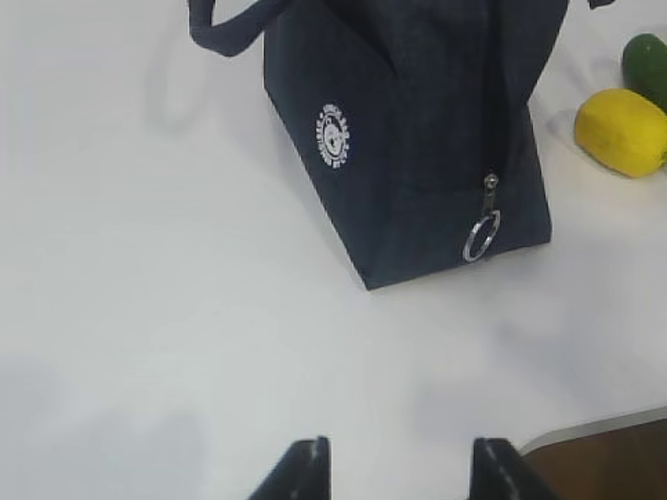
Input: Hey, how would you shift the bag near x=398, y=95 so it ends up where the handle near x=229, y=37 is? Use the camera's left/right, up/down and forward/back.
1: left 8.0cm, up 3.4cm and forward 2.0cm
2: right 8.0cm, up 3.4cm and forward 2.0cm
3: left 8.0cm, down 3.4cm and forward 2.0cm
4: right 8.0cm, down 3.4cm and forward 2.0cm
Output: 1
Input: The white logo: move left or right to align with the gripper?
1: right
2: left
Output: 1
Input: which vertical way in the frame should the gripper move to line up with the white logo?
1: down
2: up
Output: 2
